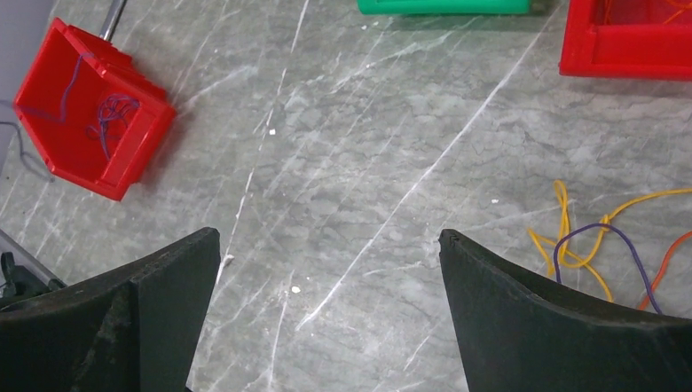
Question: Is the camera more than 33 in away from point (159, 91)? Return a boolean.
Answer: False

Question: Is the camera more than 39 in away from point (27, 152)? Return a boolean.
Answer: False

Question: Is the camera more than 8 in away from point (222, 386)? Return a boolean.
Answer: True

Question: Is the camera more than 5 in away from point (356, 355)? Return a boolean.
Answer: True

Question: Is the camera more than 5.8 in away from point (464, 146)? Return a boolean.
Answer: True

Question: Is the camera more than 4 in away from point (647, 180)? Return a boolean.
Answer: True

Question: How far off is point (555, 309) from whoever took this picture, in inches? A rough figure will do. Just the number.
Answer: 3

